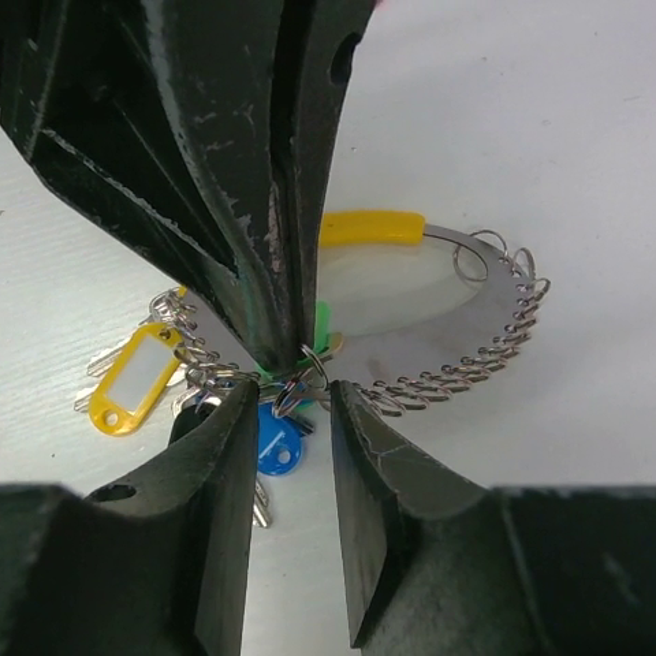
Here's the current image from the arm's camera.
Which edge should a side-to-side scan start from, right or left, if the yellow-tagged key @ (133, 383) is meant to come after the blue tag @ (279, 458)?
Right.
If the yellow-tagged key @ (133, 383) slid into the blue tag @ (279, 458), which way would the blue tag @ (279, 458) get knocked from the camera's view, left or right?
Right.
